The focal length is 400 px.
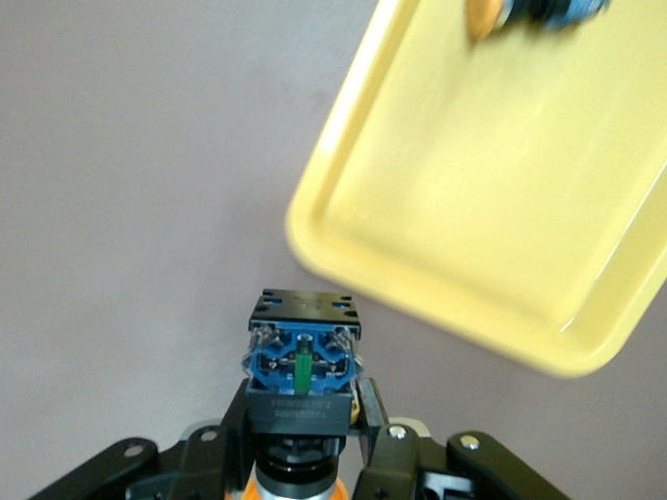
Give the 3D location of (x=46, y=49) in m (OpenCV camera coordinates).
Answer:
(-0.195, -0.136, 0.269)

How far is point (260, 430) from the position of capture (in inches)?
4.91

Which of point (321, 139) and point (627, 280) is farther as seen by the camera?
point (627, 280)

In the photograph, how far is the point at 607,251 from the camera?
12.14 inches

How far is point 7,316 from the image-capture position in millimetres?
309

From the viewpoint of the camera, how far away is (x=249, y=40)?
0.270m

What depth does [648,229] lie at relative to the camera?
0.292 m

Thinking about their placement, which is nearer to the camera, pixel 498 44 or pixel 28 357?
pixel 498 44

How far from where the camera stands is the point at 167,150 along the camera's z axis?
0.934 ft

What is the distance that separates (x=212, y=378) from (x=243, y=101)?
0.705ft

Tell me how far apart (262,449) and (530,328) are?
250 millimetres

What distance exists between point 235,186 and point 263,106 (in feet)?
0.196

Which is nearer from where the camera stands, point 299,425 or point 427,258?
point 299,425

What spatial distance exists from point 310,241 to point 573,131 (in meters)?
0.206

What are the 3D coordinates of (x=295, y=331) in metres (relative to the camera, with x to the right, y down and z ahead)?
(-0.013, 0.025, 0.127)

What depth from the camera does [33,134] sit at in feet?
0.920

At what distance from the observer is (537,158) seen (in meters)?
0.292

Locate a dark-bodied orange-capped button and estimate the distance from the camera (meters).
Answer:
[300,380], 0.122 meters
